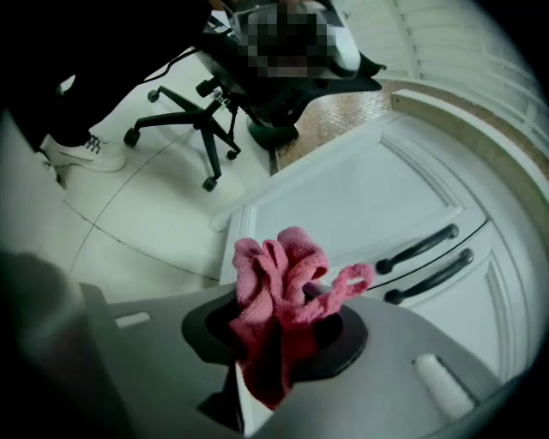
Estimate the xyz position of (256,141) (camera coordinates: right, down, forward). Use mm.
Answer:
(-256, -993, 1564)

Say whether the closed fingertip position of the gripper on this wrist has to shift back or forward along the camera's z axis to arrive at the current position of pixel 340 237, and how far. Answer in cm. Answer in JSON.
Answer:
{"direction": "forward", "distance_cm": 7.5}

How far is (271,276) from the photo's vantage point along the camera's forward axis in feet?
0.270

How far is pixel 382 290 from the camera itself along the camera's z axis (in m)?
0.112

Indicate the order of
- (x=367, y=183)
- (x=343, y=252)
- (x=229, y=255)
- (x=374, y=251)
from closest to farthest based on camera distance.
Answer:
(x=374, y=251)
(x=343, y=252)
(x=367, y=183)
(x=229, y=255)

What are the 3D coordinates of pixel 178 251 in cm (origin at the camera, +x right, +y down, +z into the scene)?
(-31.7, 11.4, 35.6)

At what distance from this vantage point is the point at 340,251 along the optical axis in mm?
171

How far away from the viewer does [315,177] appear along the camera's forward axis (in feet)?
0.911

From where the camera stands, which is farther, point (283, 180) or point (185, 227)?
point (185, 227)

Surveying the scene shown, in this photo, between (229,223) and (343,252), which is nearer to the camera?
(343,252)

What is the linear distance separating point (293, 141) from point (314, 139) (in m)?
0.380

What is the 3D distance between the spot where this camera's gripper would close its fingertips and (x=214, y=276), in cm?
42.3

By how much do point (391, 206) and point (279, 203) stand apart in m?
0.224

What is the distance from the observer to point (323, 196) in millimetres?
240

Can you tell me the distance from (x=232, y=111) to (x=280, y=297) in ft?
2.497

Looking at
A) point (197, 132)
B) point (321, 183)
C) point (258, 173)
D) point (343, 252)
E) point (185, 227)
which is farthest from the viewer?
point (258, 173)

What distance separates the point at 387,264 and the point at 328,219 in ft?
0.370

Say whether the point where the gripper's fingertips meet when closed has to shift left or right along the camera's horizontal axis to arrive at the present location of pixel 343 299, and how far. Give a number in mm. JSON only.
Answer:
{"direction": "right", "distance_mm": 48}

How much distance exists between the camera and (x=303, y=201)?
0.264m

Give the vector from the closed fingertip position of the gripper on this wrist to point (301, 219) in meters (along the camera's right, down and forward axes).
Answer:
(0.055, -0.049, 0.137)

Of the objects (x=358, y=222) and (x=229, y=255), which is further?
(x=229, y=255)

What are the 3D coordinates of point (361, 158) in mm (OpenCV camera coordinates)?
(176, -122, 226)

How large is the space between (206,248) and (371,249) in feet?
1.646

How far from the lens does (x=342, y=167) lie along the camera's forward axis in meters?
0.245

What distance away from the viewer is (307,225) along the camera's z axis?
0.750ft

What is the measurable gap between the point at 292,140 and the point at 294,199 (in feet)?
5.587

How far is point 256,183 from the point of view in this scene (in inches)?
41.54
